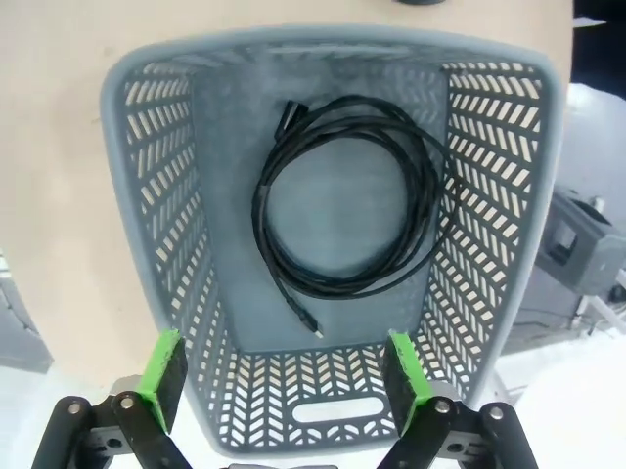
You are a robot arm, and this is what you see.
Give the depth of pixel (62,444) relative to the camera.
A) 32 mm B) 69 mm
B) 69 mm

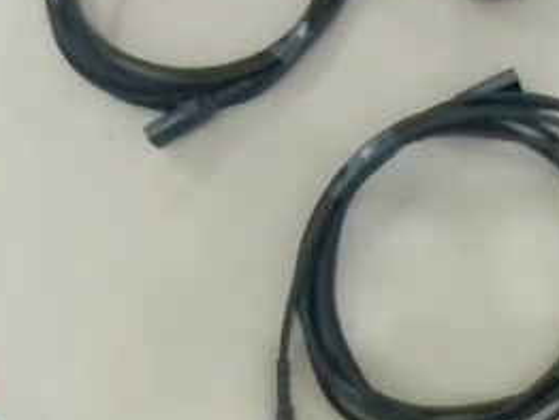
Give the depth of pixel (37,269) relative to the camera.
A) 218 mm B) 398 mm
B) 398 mm

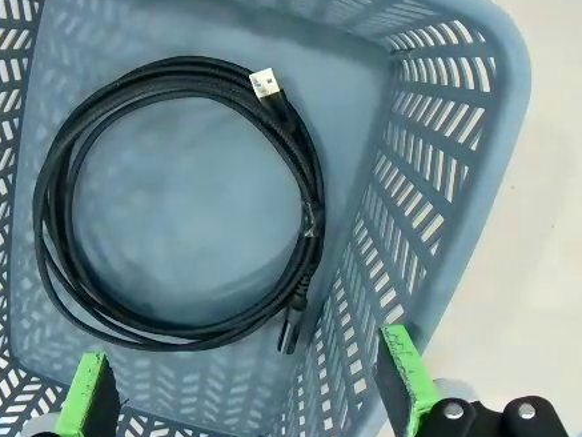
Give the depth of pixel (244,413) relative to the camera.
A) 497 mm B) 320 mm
B) 320 mm

